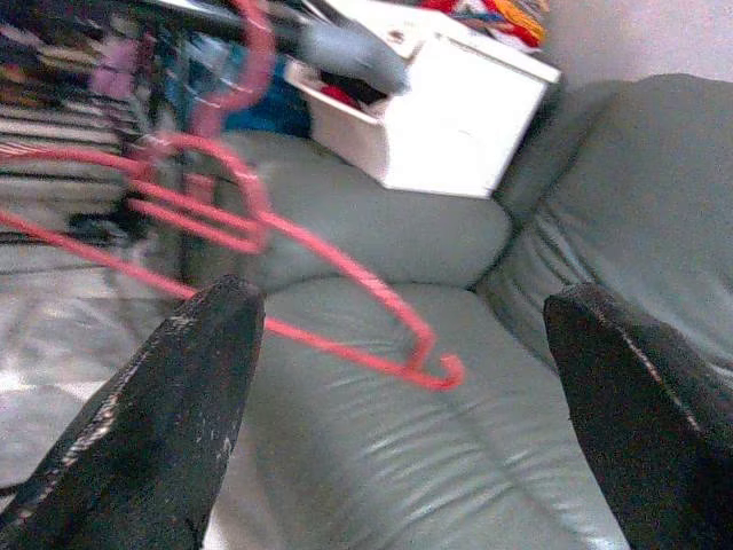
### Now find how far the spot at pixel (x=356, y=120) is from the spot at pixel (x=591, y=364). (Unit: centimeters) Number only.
83.8

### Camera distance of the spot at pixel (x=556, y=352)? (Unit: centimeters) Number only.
9.7

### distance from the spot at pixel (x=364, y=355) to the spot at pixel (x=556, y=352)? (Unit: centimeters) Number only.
54.6

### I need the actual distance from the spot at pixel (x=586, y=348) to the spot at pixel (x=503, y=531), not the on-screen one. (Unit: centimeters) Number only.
44.4

